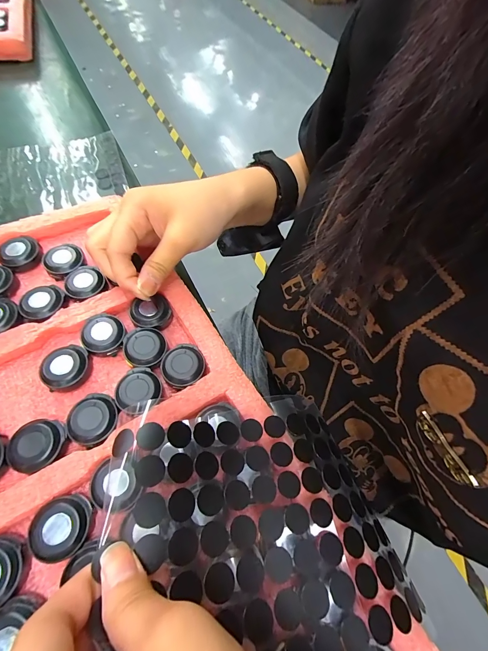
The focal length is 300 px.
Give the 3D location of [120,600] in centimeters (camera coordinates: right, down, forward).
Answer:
(-4.3, 9.5, 10.5)

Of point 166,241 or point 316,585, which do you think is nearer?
point 316,585

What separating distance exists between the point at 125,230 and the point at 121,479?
147mm

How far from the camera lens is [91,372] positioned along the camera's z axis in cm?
20.9

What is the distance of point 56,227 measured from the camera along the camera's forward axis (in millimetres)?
257

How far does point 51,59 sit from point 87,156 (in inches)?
9.48

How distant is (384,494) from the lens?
0.253m

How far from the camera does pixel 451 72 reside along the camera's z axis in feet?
0.362

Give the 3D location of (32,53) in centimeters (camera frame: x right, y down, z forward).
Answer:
(-29.4, -37.7, 42.2)

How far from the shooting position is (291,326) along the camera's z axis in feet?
0.847

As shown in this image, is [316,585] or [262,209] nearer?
[316,585]

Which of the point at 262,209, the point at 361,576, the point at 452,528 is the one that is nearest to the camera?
the point at 361,576

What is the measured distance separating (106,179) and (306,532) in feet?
1.163

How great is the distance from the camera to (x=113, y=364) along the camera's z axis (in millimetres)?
214

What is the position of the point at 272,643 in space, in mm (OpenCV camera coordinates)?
(12, 131, 125)

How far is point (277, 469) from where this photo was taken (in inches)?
6.67

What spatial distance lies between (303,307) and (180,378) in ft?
0.365

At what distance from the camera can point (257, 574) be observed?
0.138 metres

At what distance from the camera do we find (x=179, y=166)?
156.3cm

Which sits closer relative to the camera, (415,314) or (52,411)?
(415,314)

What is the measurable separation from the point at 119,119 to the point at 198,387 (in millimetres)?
2008

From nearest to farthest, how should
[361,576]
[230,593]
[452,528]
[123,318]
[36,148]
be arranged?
[230,593] → [361,576] → [452,528] → [123,318] → [36,148]

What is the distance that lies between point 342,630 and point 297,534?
40mm
